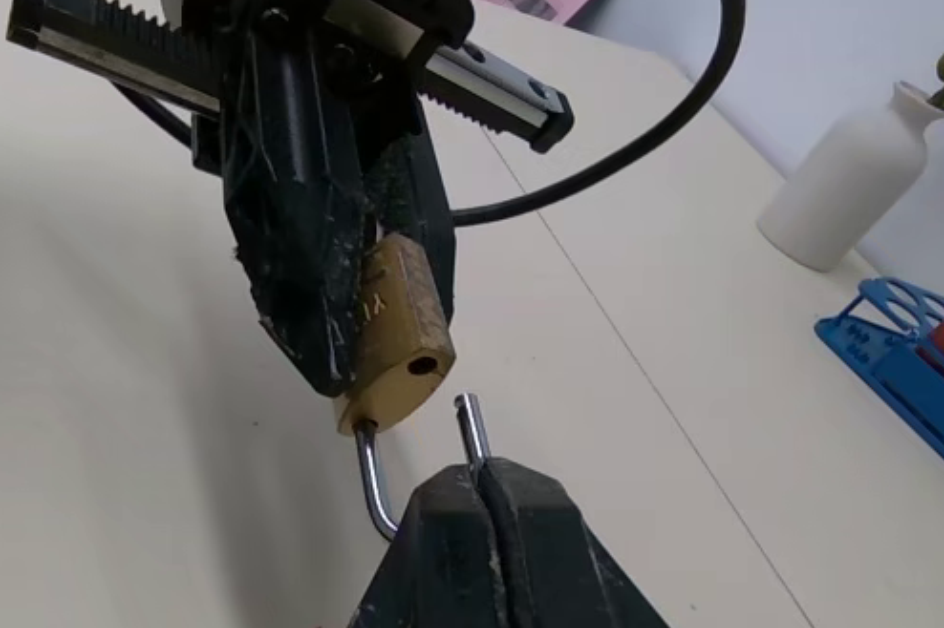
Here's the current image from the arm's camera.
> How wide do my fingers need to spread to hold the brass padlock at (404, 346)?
15 millimeters.
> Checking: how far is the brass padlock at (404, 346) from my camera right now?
113 millimeters.
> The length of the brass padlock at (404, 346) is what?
32 millimeters.
